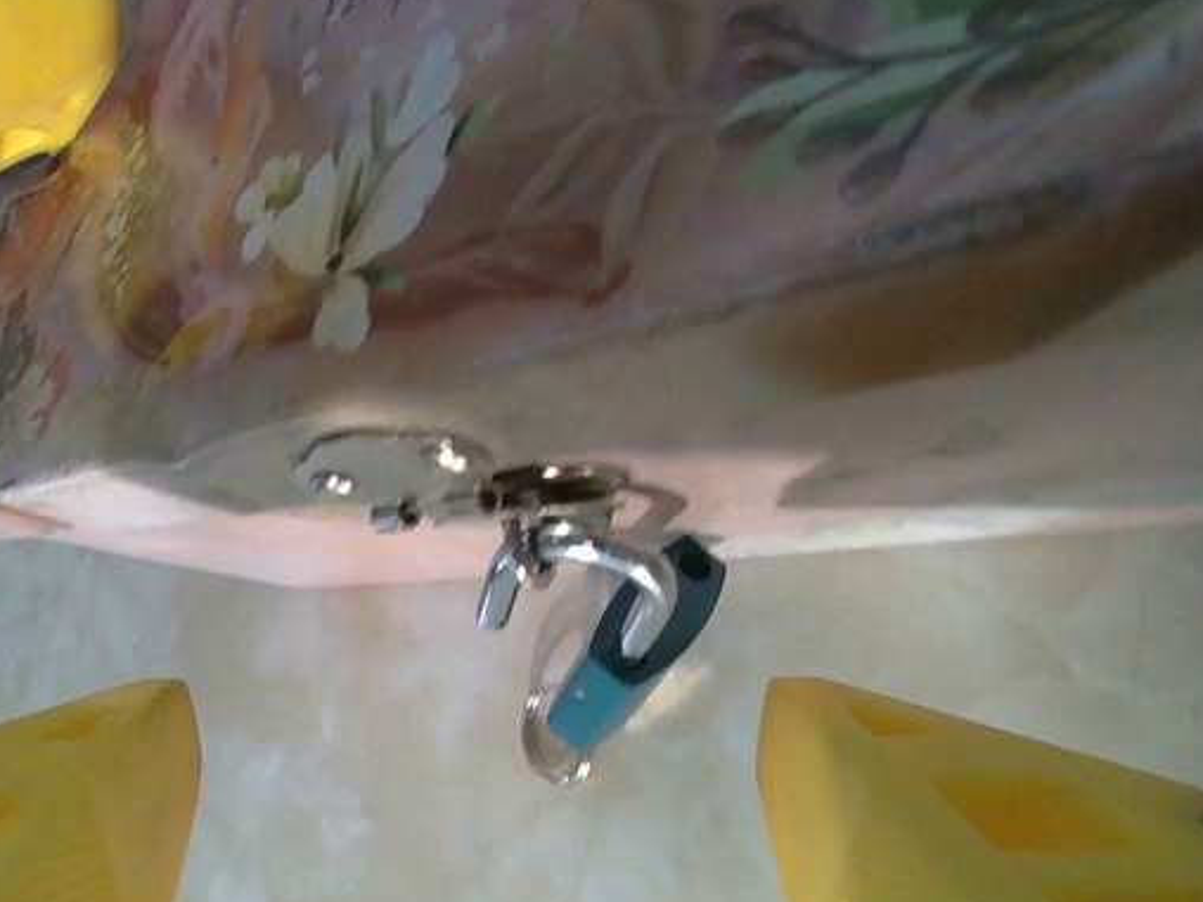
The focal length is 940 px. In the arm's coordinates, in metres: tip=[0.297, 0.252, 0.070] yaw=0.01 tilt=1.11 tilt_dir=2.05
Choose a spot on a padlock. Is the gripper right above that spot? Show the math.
Padlock: at (628, 661)
Spot straight below the gripper: (752, 761)
Error right in the picture ≈ 0.002 m
Error up in the picture ≈ 0.010 m
Picture right, in the arm's axes = (cos(yaw), sin(yaw)) = (cos(0.01), sin(0.01)) = (1.000, 0.010)
Picture up, in the arm's axes = (-sin(yaw), cos(yaw)) = (-0.010, 1.000)
Move = error right · picture right + error up · picture up = 0.002 · (1.000, 0.010) + 0.010 · (-0.010, 1.000) = (0.002, 0.010) m
Target = tip + move = (0.297, 0.252) + (0.002, 0.010) = (0.299, 0.262) m
Distance to move = √(0.002² + 0.010²) = 0.010 m
Lined up (within 0.02 m)? 0.010 < 0.02, so yes
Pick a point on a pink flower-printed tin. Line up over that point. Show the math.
Pink flower-printed tin: at (711, 105)
Spot straight below the gripper: (752, 761)
Error right in the picture ≈ 0.046 m (measured parallel to the ground, though from here the point appears left of the landing spot)
Error up in the picture ≈ 0.034 m
Picture right, in the arm's axes = (cos(yaw), sin(yaw)) = (cos(0.01), sin(0.01)) = (1.000, 0.010)
Picture up, in the arm's axes = (-sin(yaw), cos(yaw)) = (-0.010, 1.000)
Move = error right · picture right + error up · picture up = 0.046 · (1.000, 0.010) + 0.034 · (-0.010, 1.000) = (0.046, 0.034) m
Target = tip + move = (0.297, 0.252) + (0.046, 0.034) = (0.343, 0.286) m
Distance to move = √(0.046² + 0.034²) = 0.057 m
Lined up before moving (within 0.02 m)? 0.057 ≥ 0.02, so no
